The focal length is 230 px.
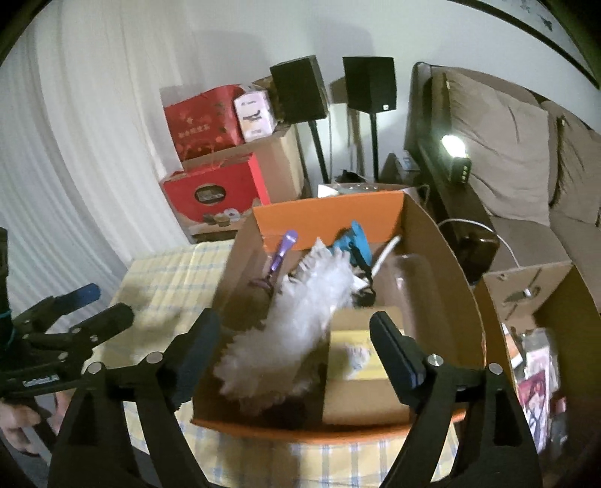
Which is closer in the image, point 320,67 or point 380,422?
point 380,422

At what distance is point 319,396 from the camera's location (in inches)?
8.24

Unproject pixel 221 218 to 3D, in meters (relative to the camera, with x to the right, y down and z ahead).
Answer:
(-0.240, -0.102, 0.732)

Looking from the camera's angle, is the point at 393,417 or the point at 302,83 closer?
the point at 393,417

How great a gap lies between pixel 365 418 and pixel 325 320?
0.325 feet

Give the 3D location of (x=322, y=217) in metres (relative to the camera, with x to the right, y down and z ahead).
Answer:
(0.042, -0.046, 0.336)

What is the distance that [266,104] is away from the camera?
61.4cm

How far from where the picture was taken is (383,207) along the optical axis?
1.033ft

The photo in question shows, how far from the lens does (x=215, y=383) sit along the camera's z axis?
18.4cm

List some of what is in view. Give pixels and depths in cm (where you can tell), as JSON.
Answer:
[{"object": "yellow label", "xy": [361, 372], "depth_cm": 17.1}, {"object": "clear plastic container", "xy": [413, 278]}, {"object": "white fluffy duster", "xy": [301, 323], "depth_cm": 18.8}, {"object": "box", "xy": [440, 242], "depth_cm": 22.6}]

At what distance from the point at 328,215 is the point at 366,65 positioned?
0.612 meters

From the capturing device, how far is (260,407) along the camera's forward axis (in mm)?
190

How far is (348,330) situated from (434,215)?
53.2 centimetres

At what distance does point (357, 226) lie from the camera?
0.303m

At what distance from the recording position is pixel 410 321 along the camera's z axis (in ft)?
0.820

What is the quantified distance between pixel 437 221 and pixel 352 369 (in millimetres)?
530

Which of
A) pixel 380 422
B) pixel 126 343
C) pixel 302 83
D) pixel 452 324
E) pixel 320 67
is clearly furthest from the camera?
pixel 320 67

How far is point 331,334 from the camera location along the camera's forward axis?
8.08 inches
